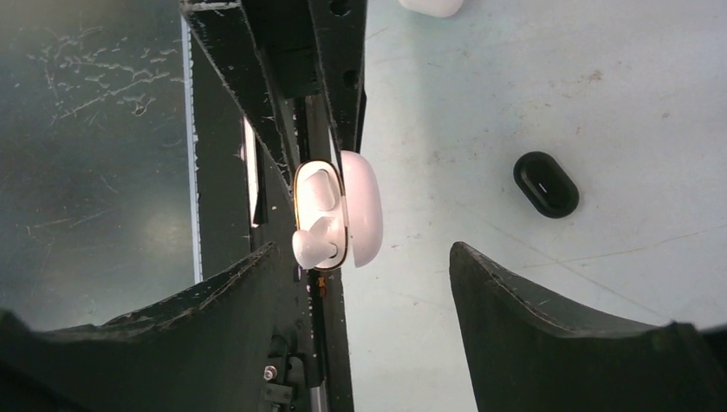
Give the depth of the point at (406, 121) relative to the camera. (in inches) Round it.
approx. 15 inches
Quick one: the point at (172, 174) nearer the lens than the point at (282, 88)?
no
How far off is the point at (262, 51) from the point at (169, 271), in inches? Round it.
approx. 13 inches
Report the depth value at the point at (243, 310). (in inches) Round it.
approx. 4 inches
